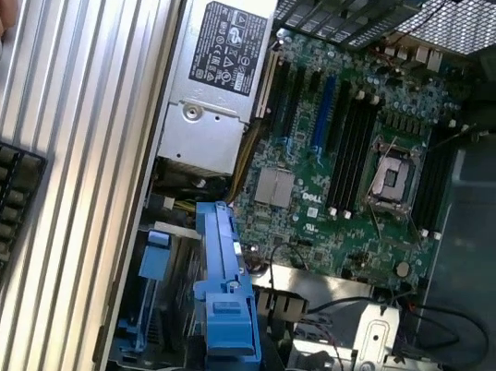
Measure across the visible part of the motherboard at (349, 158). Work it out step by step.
Actual span ~ 28.9 cm
Endpoints: (326, 274), (372, 50)
Span in pixels = sqrt((372 - 326)**2 + (274 - 50)**2) = 229 px
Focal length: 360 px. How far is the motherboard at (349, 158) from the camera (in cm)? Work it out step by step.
Depth = focal length * actual span / span in pixels = 360 * 28.9 / 229 = 45.4 cm
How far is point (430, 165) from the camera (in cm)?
47.5
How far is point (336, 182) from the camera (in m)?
0.46
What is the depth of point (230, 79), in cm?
28.4
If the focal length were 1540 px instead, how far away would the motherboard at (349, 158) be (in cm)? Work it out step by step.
Depth = focal length * actual span / span in pixels = 1540 * 28.9 / 229 = 194.3 cm
